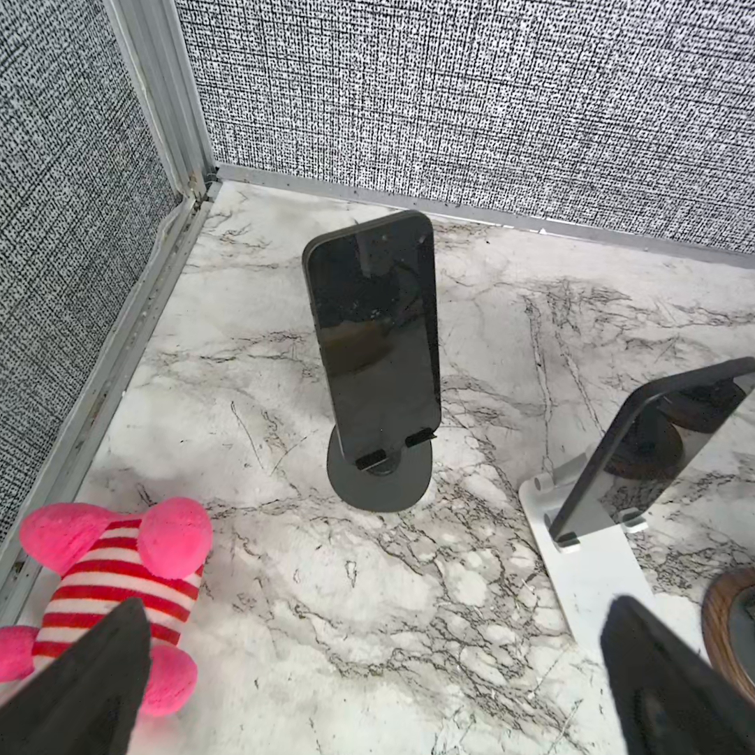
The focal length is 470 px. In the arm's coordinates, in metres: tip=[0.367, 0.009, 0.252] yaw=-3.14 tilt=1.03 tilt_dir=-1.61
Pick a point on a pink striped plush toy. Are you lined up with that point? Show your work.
Pink striped plush toy: at (119, 581)
Going straight down, the gripper lands at: (347, 660)
Gap right in the image ~ -0.128 m
Gap up in the image ~ 0.034 m
Image right, in the arm's axes = (cos(yaw), sin(yaw)) = (cos(-3.14), sin(-3.14)) = (-1.000, -0.002)
Image up, in the arm's axes = (-sin(yaw), cos(yaw)) = (0.002, -1.000)
Move = gap right * image right + gap up * image up = -0.128 * (-1.000, -0.002) + 0.034 * (0.002, -1.000) = (0.128, -0.034) m
New position = tip + move = (0.367, 0.009) + (0.128, -0.034) = (0.495, -0.025) m
Distance to move = sqrt(0.128**2 + (-0.034)**2) = 0.132 m
Lined up (within 0.02 m)? 0.132 >= 0.02, so no
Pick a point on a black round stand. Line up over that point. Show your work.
Black round stand: at (379, 486)
Going straight down, the gripper lands at: (347, 660)
Gap right in the image ~ 0.022 m
Gap up in the image ~ 0.106 m
Image right, in the arm's axes = (cos(yaw), sin(yaw)) = (cos(-3.14), sin(-3.14)) = (-1.000, -0.002)
Image up, in the arm's axes = (-sin(yaw), cos(yaw)) = (0.002, -1.000)
Move = gap right * image right + gap up * image up = 0.022 * (-1.000, -0.002) + 0.106 * (0.002, -1.000) = (-0.022, -0.106) m
New position = tip + move = (0.367, 0.009) + (-0.022, -0.106) = (0.345, -0.097) m
Distance to move = sqrt((-0.022)**2 + (-0.106)**2) = 0.108 m
Already lined up (within 0.02 m)? 0.108 >= 0.02, so no
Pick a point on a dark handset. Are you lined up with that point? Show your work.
Dark handset: at (374, 334)
Going straight down, the gripper lands at: (347, 660)
Gap right in the image ~ 0.009 m
Gap up in the image ~ 0.143 m
Image right, in the arm's axes = (cos(yaw), sin(yaw)) = (cos(-3.14), sin(-3.14)) = (-1.000, -0.002)
Image up, in the arm's axes = (-sin(yaw), cos(yaw)) = (0.002, -1.000)
Move = gap right * image right + gap up * image up = 0.009 * (-1.000, -0.002) + 0.143 * (0.002, -1.000) = (-0.009, -0.143) m
New position = tip + move = (0.367, 0.009) + (-0.009, -0.143) = (0.358, -0.134) m
Distance to move = sqrt((-0.009)**2 + (-0.143)**2) = 0.143 m
Lined up (within 0.02 m)? 0.143 >= 0.02, so no
